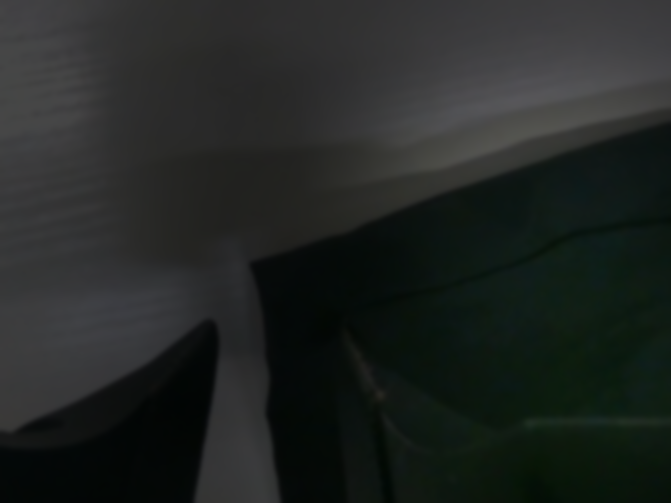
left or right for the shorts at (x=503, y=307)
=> Right for the shorts at (x=503, y=307).
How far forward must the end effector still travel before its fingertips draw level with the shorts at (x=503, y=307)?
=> 2.6 cm forward.
